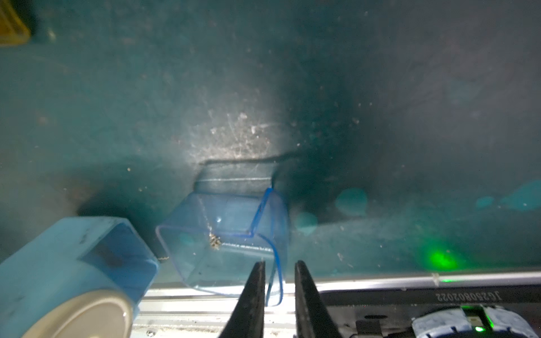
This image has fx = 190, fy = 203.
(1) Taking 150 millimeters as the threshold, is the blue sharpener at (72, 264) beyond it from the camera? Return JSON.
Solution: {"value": false}
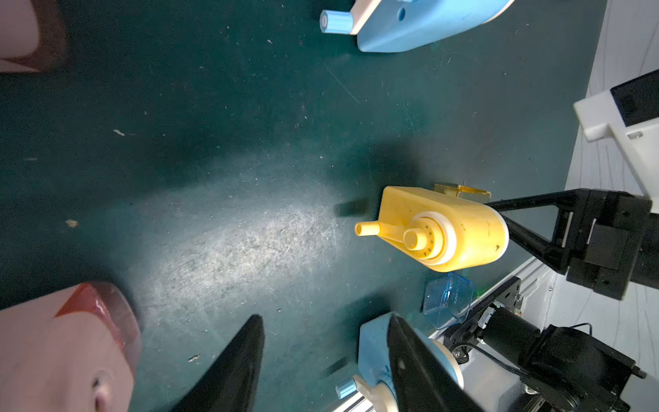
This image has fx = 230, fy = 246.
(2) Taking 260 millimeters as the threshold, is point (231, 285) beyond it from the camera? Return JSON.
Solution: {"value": false}
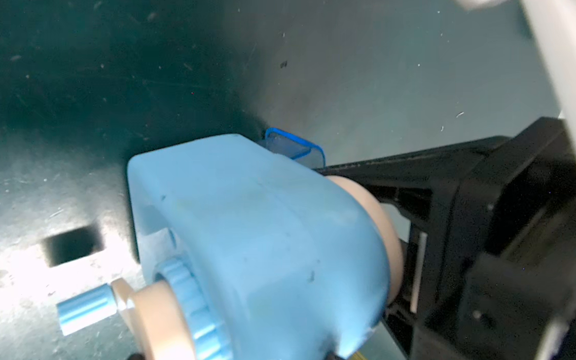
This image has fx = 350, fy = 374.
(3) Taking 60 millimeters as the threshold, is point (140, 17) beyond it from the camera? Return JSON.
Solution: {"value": true}
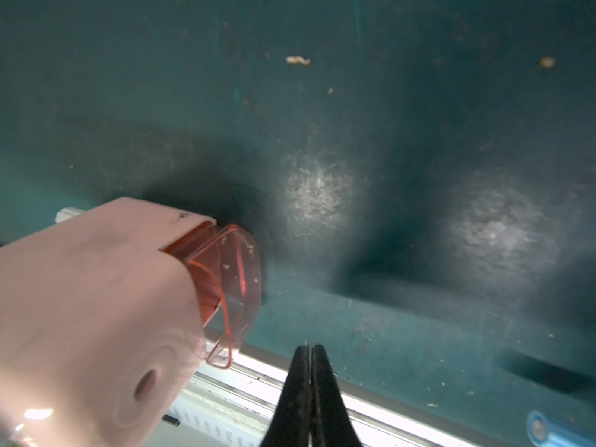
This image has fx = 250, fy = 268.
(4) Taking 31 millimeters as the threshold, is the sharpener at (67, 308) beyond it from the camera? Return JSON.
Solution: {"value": true}
